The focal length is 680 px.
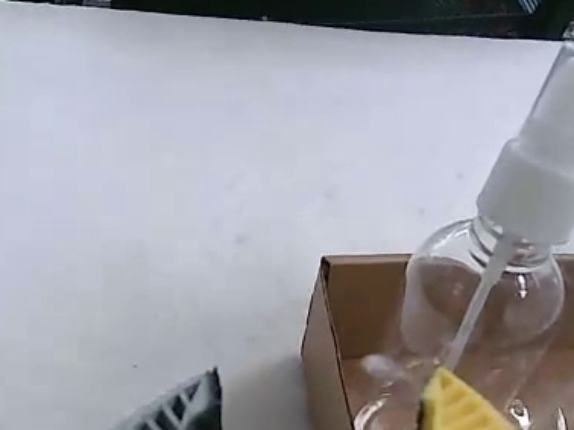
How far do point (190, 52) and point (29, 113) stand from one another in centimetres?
10.9

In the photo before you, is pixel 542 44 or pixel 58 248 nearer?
pixel 58 248

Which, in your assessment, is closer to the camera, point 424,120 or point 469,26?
point 424,120

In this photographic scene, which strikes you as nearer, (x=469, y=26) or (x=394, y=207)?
(x=394, y=207)

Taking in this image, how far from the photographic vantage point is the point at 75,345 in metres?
0.264

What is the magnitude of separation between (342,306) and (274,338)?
4.1 centimetres

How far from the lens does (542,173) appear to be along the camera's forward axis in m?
0.149

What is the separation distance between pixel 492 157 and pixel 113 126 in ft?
0.671

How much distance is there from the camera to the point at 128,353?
0.264 metres

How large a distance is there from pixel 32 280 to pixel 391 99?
23.0 centimetres

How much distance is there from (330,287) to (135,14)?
0.284 meters

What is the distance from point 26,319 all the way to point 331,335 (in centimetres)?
12.9

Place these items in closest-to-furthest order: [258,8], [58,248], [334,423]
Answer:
[334,423] < [58,248] < [258,8]

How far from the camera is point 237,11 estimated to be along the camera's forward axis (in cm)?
64.9

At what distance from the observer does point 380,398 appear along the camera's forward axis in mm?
249

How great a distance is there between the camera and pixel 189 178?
1.115 feet

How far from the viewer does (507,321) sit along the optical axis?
0.573 ft

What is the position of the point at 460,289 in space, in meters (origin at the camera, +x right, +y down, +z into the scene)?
(0.045, 0.019, 0.179)

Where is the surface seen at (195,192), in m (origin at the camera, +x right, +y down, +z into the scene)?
(-0.045, -0.011, 0.334)

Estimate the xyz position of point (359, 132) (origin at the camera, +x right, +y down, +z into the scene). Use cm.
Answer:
(4.0, -4.5, 38.1)

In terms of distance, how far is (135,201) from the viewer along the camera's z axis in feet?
1.064

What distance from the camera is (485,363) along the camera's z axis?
18.6 centimetres

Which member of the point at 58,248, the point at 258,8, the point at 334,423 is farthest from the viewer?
the point at 258,8
